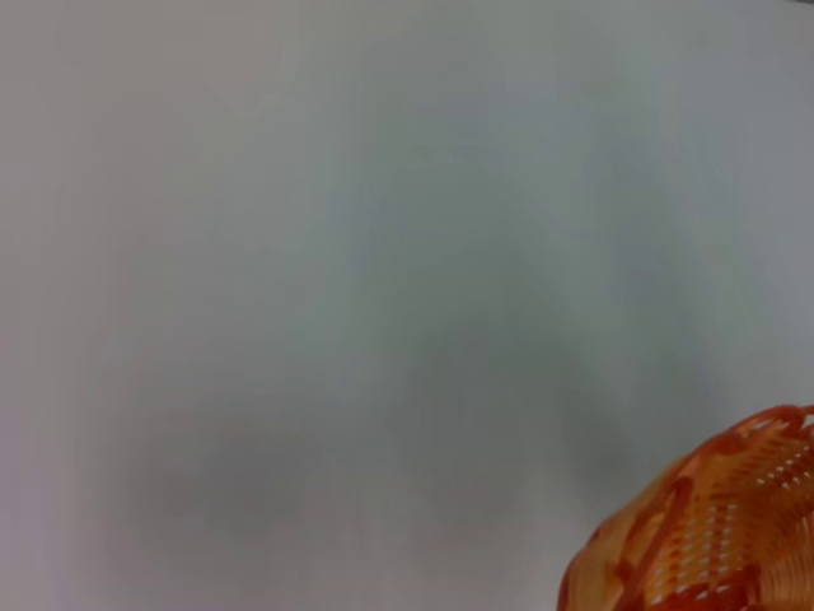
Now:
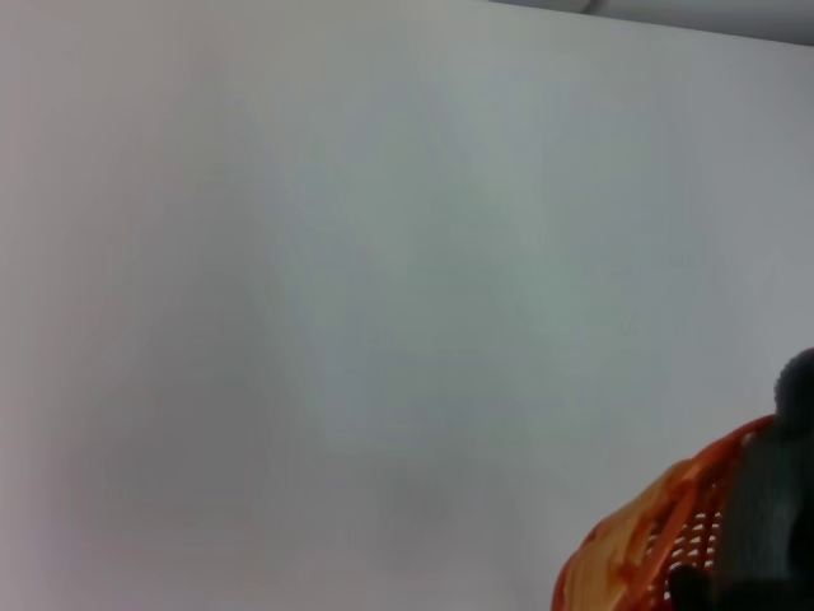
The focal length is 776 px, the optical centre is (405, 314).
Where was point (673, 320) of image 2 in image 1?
[748, 285]
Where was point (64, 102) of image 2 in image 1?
[142, 55]
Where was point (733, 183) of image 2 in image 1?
[812, 147]
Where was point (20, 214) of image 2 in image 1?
[101, 165]
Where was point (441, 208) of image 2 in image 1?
[513, 166]
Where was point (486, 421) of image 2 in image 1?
[555, 383]
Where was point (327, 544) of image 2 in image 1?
[396, 498]
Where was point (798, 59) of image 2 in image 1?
out of view
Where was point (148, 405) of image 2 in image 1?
[223, 356]
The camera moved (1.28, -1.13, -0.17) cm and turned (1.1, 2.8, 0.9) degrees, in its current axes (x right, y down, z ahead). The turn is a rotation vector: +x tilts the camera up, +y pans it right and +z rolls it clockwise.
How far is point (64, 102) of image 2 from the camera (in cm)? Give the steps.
In image 1: (142, 55)
Lens distortion: small
Without the rotation = (142, 55) rotated by (-1.1, -2.8, -0.9) degrees = (97, 71)
Disparity in x = 97 - 64 = 33 px
Pixels from centre = 97 - 405 = -308 px
Depth = (focal length * move right - pixels from centre * move ahead) / disparity = (776 * 1.28 - (-308) * (-0.17)) / 33 = (993.28 - 52.36) / 33 = 940.92 / 33 = 28.5 cm
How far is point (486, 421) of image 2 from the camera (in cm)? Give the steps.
In image 1: (555, 383)
Lens distortion: small
Without the rotation = (555, 383) rotated by (-1.1, -2.8, -0.9) degrees = (517, 395)
Disparity in x = 517 - 486 = 31 px
Pixels from centre = 517 - 405 = 112 px
Depth = (focal length * move right - pixels from centre * move ahead) / disparity = (776 * 1.28 - 112 * (-0.17)) / 31 = (993.28 - (-19.04)) / 31 = 1012.32 / 31 = 32.7 cm
